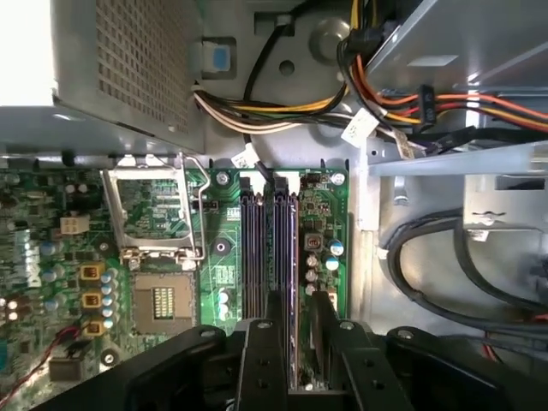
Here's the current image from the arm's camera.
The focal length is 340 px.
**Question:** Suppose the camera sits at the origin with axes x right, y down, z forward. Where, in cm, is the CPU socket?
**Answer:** -7.4, 5.8, 21.6

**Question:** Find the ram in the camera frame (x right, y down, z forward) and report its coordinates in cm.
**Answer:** 1.2, 2.8, 20.0

